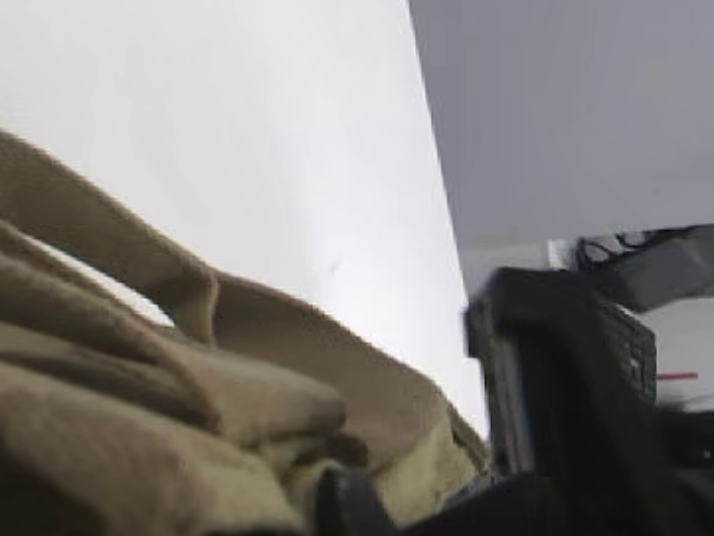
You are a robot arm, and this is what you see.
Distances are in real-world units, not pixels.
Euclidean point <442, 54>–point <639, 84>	0.29 m.
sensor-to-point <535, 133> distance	1.45 m.
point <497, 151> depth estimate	1.48 m.
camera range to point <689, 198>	1.39 m.
